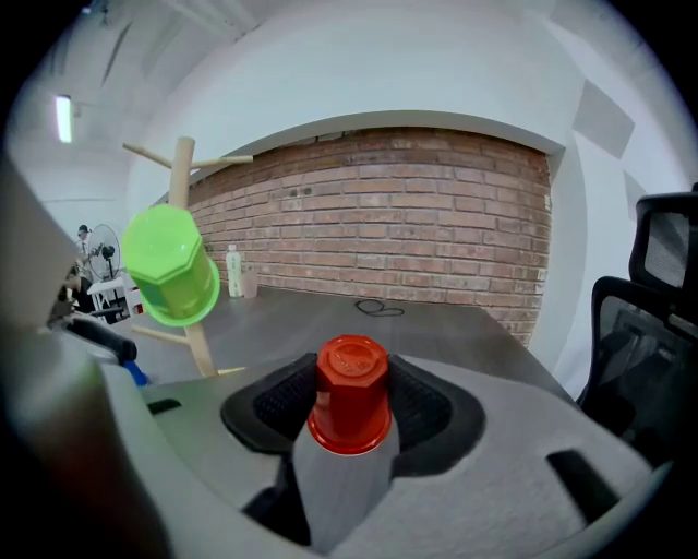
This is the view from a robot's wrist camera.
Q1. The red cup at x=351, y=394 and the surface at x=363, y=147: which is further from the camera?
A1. The surface at x=363, y=147.

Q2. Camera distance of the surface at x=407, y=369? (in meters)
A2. ~0.087 meters.

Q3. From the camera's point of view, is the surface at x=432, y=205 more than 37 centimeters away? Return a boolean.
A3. True

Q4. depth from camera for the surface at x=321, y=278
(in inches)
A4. ~28.2 inches.

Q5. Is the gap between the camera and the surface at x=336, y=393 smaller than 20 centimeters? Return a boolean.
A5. True

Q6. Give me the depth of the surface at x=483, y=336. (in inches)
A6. ~14.1 inches.

